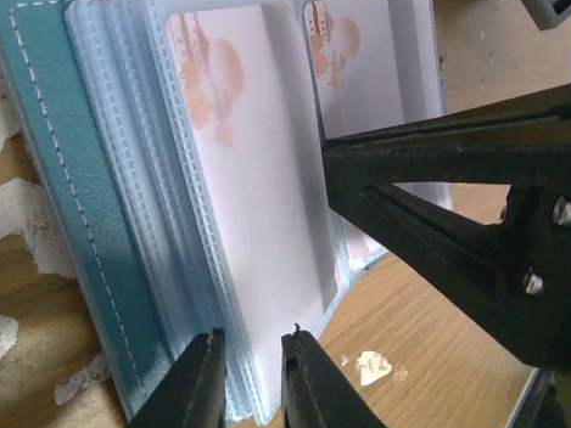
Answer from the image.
Out of the point at (x=261, y=296) and the point at (x=174, y=89), which one is the farther away?
point at (x=261, y=296)
Out of the point at (x=182, y=375) and the point at (x=272, y=398), which one is the farther away?
point at (x=272, y=398)
What's the distance from my viewpoint to the point at (x=66, y=271), in millimetres? Number only.
89
